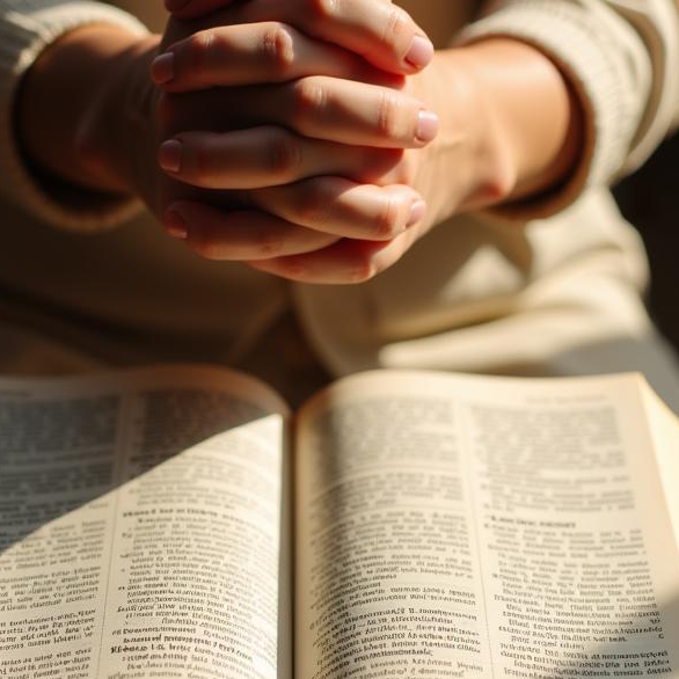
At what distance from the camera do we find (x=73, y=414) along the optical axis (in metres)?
0.74

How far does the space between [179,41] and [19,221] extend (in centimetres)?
33

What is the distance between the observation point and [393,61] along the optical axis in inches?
28.5

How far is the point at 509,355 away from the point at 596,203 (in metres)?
0.19

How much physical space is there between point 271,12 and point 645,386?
0.90ft

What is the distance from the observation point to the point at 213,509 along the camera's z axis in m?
0.66

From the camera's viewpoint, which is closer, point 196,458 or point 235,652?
point 235,652

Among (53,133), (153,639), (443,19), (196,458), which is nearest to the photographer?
(153,639)

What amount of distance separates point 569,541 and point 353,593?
0.11 m

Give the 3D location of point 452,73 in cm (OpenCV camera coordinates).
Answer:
(6, -15, 80)

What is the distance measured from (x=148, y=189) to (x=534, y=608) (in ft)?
1.07

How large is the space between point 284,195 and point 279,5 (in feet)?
0.31

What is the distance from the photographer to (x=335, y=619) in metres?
0.61

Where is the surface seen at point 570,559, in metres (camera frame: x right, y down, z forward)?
(0.10, 0.10, 0.65)

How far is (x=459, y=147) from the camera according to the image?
2.61ft

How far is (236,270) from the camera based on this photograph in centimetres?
99

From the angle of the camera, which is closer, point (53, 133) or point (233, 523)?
point (233, 523)

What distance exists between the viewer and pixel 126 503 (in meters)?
0.67

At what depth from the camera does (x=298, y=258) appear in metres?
0.75

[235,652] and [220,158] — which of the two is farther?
[220,158]

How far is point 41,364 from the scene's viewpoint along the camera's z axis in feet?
3.12

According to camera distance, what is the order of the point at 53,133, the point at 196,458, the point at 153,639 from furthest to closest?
the point at 53,133 → the point at 196,458 → the point at 153,639

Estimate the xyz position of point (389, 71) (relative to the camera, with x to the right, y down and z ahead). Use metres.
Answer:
(0.03, -0.14, 0.73)
